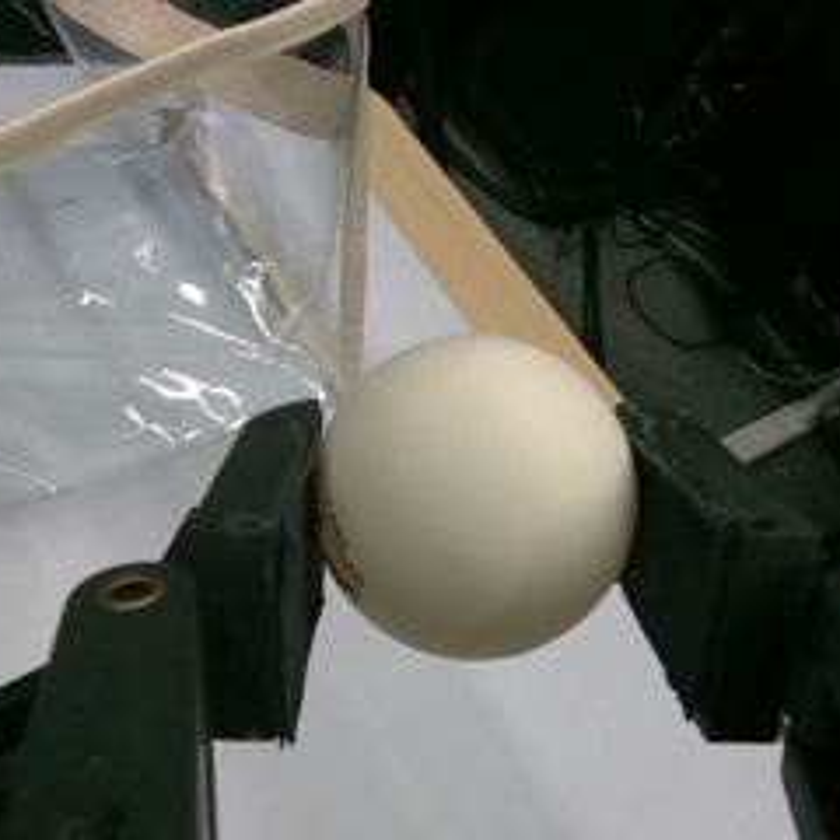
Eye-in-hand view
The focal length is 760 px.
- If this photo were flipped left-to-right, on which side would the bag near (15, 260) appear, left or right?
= right
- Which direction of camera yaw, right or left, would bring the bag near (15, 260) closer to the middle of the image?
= left
